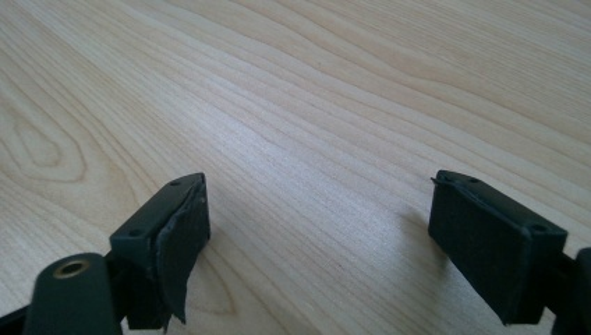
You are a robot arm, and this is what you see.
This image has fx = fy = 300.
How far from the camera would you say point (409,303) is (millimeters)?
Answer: Around 94mm
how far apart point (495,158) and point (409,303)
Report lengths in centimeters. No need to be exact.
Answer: Around 7cm
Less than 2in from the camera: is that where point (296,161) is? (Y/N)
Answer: N
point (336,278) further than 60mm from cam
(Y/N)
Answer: Y
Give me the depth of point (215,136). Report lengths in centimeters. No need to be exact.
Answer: Around 13cm
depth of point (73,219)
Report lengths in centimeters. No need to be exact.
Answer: Around 11cm
